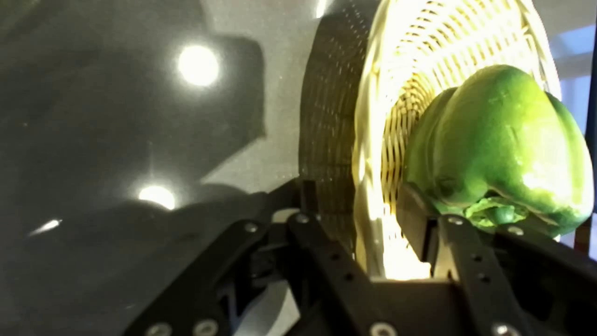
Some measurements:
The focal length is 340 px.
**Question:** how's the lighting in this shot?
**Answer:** uneven, with bright glare and dark shadows

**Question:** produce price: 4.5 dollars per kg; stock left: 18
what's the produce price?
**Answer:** 4.5 dollars per kg

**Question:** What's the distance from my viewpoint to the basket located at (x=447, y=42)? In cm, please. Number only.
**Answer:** 21.2

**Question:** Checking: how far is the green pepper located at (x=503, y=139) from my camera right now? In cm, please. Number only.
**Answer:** 13.8

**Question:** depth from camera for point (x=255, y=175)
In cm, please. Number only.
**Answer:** 16.5

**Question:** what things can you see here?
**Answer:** a green pepper, a woven basket, black gripper fingers and a shiny dark surface

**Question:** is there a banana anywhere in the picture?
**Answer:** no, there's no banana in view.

